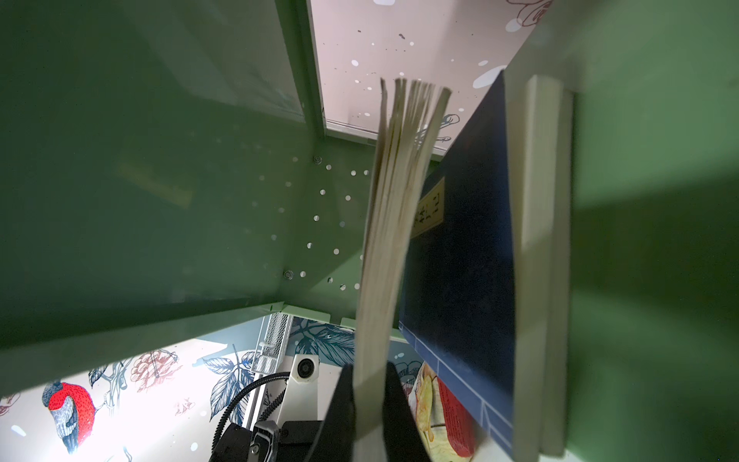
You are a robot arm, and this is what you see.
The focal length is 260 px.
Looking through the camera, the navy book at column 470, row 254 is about 12.7cm away.
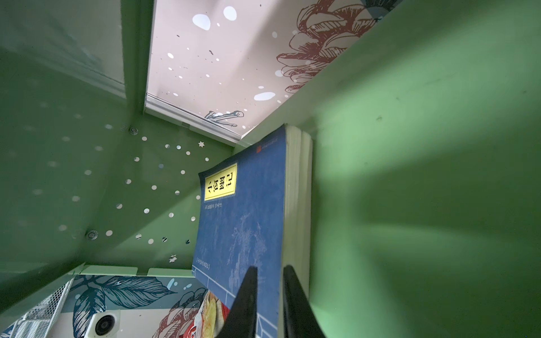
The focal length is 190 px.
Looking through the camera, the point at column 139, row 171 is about 25.6cm away.
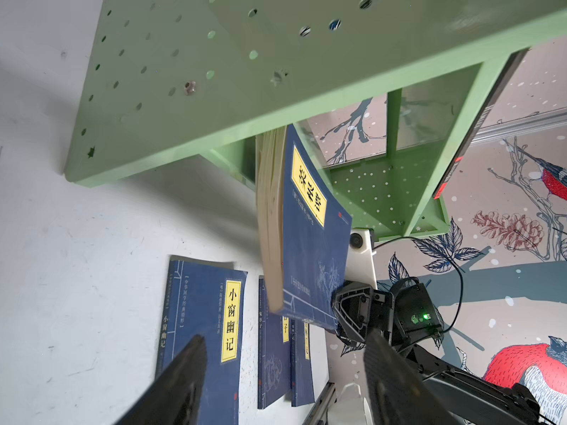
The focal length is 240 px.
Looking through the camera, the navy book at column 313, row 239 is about 20.4cm away.
